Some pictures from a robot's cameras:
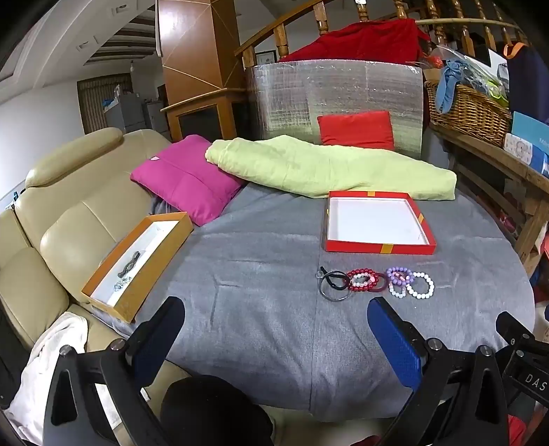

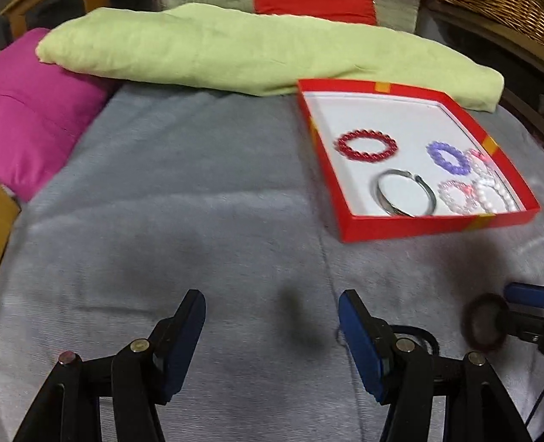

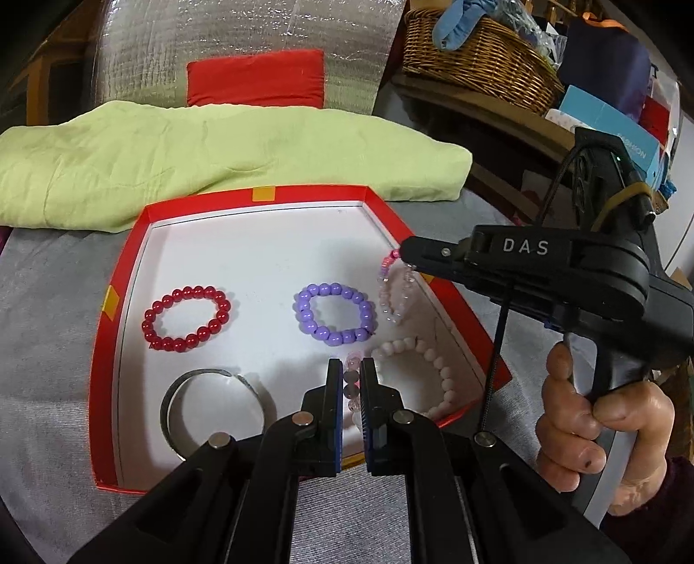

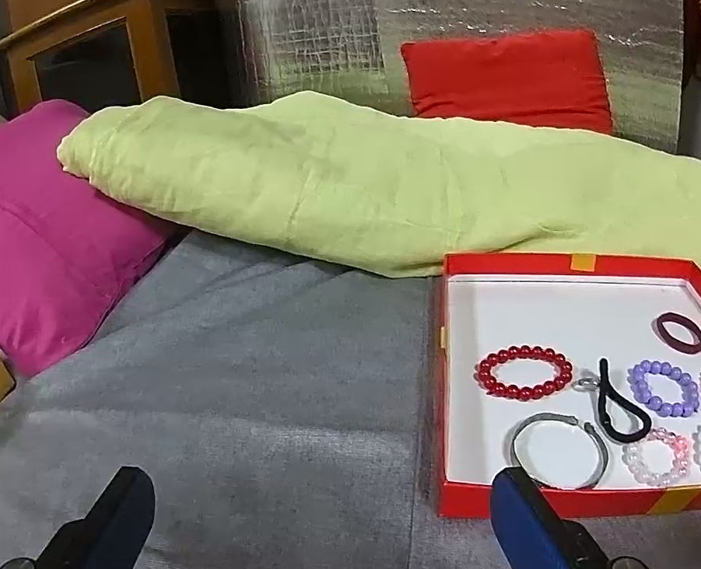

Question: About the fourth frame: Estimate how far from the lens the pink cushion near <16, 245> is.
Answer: About 419mm.

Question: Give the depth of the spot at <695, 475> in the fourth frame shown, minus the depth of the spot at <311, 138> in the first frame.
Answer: -979mm.

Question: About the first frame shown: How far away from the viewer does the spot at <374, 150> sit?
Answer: About 884mm.

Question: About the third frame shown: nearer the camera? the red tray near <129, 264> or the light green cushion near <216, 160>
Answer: The red tray.

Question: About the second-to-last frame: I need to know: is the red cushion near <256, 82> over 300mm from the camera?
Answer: Yes.

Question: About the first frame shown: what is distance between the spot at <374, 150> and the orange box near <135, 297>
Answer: About 1054mm.

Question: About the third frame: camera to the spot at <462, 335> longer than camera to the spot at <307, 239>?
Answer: No.

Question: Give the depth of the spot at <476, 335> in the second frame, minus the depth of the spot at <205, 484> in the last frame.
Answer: -127mm.

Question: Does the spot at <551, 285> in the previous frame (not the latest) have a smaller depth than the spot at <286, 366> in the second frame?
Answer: Yes.

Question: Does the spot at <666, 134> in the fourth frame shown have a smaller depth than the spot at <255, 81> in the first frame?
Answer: Yes.

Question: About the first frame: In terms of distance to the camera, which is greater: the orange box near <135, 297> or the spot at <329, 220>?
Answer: The spot at <329, 220>.

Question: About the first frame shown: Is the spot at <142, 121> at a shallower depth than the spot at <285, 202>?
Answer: No.

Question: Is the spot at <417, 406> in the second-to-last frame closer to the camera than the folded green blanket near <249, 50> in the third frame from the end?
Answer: Yes.

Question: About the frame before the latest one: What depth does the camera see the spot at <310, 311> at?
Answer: About 186mm.

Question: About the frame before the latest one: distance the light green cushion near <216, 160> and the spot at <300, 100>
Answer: About 522mm.

